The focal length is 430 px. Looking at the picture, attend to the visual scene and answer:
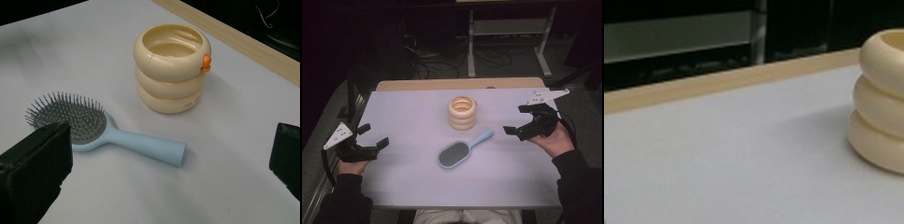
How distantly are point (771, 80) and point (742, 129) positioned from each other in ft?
0.565

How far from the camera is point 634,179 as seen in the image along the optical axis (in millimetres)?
327

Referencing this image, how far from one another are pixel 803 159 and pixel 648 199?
0.133 meters

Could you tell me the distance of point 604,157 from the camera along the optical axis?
1.156 feet

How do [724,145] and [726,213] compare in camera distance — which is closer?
[726,213]

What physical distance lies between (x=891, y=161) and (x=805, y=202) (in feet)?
0.271

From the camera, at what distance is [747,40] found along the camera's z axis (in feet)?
6.656

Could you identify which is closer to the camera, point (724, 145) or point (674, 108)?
point (724, 145)

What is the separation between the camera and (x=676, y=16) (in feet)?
5.988

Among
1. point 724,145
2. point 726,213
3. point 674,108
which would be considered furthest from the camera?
point 674,108

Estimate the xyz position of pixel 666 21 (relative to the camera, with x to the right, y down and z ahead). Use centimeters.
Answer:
(-34.2, -35.6, 177.2)

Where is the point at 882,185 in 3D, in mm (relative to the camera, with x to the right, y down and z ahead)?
(104, 59, 337)

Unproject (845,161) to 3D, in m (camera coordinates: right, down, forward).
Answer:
(0.079, 0.043, 0.364)

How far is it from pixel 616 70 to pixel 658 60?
223 millimetres

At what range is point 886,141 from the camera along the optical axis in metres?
0.338

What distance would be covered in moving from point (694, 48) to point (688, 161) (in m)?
1.585

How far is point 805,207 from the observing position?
0.307 metres

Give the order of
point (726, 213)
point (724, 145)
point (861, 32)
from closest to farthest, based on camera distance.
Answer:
point (726, 213), point (724, 145), point (861, 32)

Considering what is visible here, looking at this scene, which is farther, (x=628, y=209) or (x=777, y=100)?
(x=777, y=100)

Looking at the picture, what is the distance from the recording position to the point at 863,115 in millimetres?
352

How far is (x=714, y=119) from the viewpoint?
420 mm

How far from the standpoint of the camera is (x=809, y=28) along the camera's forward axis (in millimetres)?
2601

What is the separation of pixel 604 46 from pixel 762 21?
66.3 centimetres
